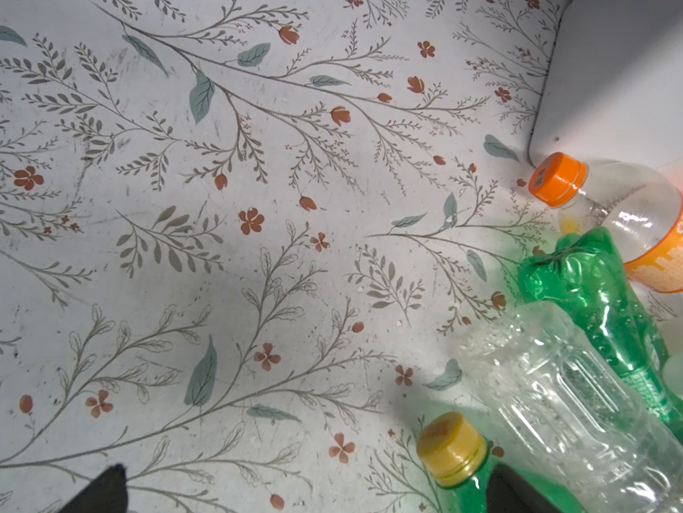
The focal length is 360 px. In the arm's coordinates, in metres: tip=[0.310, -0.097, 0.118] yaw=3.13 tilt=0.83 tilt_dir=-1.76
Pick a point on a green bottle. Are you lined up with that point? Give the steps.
Green bottle: at (468, 510)
Going straight down, the gripper lands at: (263, 456)
Offset right in the picture ≈ 0.094 m
Offset up in the picture ≈ -0.021 m
Picture right, in the arm's axes = (cos(yaw), sin(yaw)) = (cos(3.13), sin(3.13)) = (-1.000, 0.012)
Picture up, in the arm's axes = (-sin(yaw), cos(yaw)) = (-0.012, -1.000)
Move = offset right × picture right + offset up × picture up = 0.094 × (-1.000, 0.012) + (-0.021) × (-0.012, -1.000) = (-0.094, 0.022) m
Goal = tip + move = (0.310, -0.097) + (-0.094, 0.022) = (0.216, -0.075) m
Distance to move = √((-0.094)² + 0.022²) = 0.097 m
Lined up (within 0.02 m)? 0.097 ≥ 0.02, so no
